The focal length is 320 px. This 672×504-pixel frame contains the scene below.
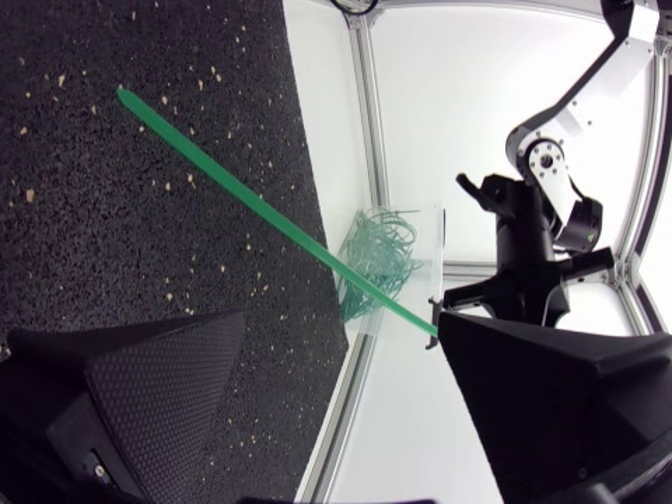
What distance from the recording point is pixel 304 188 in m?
0.378

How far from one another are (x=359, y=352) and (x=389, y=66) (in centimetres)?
64.5

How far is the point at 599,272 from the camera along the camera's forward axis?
185mm

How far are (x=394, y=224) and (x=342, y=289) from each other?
16.0 centimetres

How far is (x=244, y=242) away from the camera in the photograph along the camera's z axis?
0.266m

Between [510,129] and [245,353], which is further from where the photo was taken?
[510,129]

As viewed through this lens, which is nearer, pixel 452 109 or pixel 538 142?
pixel 538 142

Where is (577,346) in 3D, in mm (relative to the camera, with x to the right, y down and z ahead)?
(44, 18, 44)

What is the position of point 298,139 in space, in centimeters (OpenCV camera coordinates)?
(-4.4, -13.1, 35.4)

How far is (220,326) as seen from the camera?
0.085 meters

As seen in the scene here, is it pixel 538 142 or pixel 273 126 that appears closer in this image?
pixel 538 142

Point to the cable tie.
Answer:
(248, 198)

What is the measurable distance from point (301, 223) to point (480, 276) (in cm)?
65.3

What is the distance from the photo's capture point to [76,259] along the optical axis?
0.120 m

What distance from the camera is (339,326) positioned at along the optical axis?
0.538m

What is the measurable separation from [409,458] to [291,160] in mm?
555

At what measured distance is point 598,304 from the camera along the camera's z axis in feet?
2.204

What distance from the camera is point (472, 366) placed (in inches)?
3.07
